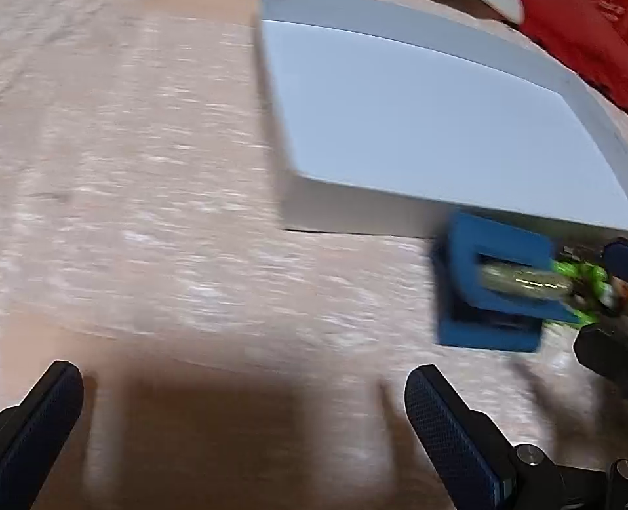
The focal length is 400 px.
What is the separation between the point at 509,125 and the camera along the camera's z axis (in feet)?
0.802

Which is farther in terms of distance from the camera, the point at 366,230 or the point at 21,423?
the point at 366,230

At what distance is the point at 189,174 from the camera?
0.154 meters

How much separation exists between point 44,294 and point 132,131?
0.276ft

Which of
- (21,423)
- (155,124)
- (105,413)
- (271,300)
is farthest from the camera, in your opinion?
(155,124)

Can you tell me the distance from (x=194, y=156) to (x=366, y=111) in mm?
97

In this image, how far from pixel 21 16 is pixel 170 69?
0.520ft

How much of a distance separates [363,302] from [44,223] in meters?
0.121

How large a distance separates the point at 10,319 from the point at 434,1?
45.9cm

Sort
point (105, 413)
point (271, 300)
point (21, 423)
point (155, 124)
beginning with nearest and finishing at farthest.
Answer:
point (21, 423), point (105, 413), point (271, 300), point (155, 124)

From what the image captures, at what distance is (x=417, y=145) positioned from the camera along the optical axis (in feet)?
0.658

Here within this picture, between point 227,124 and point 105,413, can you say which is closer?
point 105,413

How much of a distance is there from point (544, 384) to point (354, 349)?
90mm

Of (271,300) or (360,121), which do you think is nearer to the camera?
(271,300)

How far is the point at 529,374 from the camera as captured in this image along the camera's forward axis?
0.479 feet

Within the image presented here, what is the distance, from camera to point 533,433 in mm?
132

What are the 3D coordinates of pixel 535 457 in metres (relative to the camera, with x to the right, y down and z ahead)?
(0.050, 0.042, 0.070)

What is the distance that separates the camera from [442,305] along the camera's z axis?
0.147 metres

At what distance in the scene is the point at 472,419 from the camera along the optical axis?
0.084m

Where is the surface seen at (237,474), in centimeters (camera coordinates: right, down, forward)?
(-2.0, 6.2, 10.1)

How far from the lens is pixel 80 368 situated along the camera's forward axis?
104 millimetres

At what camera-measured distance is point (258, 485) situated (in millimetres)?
101

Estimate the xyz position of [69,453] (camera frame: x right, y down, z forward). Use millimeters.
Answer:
(-67, 57, 89)
